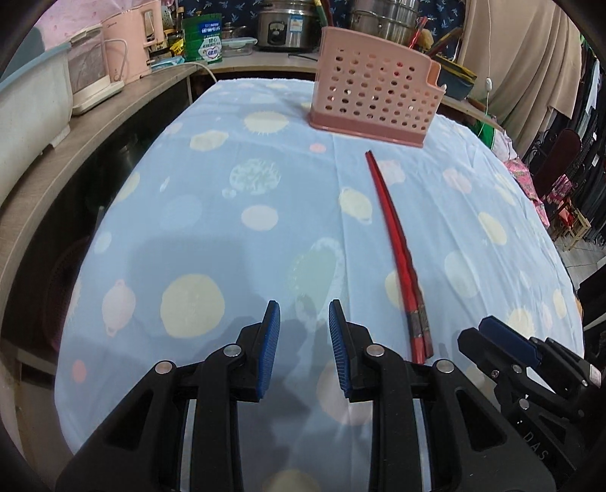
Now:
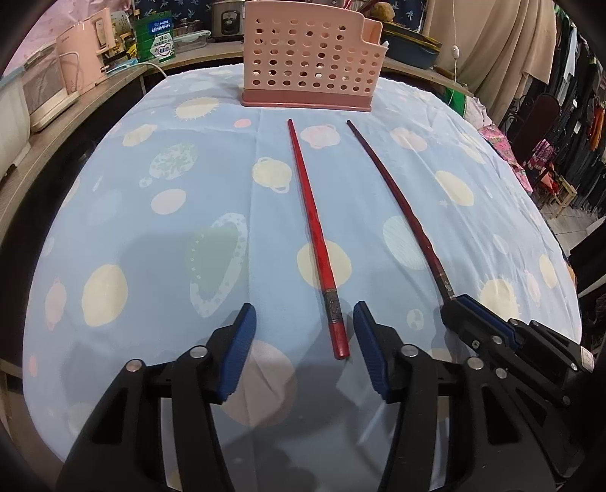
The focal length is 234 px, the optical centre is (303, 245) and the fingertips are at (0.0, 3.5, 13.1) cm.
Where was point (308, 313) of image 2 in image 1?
[394, 331]
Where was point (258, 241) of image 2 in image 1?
[352, 267]
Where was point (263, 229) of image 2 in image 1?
[355, 256]
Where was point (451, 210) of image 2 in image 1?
[490, 248]
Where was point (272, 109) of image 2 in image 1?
[342, 137]
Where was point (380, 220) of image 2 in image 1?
[442, 255]
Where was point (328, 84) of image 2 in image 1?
[392, 119]
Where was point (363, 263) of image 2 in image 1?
[432, 293]
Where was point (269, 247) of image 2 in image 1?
[364, 273]
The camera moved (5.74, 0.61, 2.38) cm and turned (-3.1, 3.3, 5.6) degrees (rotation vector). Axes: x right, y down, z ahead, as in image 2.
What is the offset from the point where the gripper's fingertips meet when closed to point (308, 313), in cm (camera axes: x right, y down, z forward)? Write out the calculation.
In image 1: (394, 331)
Lens distortion: too large to triangulate
Estimated depth ~ 12.6 cm
Right of the camera = (x - centre x) * depth / focal length = (308 - 303) * 12.6 / 234 = 0.3 cm
Down from the camera = (y - centre y) * depth / focal length = (313 - 245) * 12.6 / 234 = 3.7 cm
Offset = (right, down, depth) - fingertips = (0.3, 3.7, 12.6) - (0.0, 3.5, 13.1) = (0.3, 0.2, -0.5) cm
Between the fingers? yes
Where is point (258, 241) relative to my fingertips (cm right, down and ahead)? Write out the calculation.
In image 1: (352, 267)
Lens distortion: small
With the camera's turn undone = (352, 267) rotated by (3.1, -3.3, -5.6) degrees = (339, 250)
Disparity in x = 339 - 258 = 81 px
Pixels from centre = 339 - 303 = 36 px
Depth = (focal length * move right - pixels from centre * move ahead) / disparity = (234 * 5.74 - 36 * 2.38) / 81 = (1343.16 - 85.68) / 81 = 1257.48 / 81 = 15.5 cm
Right of the camera = (x - centre x) * depth / focal length = (258 - 303) * 15.5 / 234 = -3.0 cm
Down from the camera = (y - centre y) * depth / focal length = (241 - 245) * 15.5 / 234 = -0.3 cm
Offset = (right, down, depth) - fingertips = (-3.0, -0.3, 15.5) - (0.0, 3.5, 13.1) = (-3.0, -3.8, 2.4) cm
Between the fingers? no
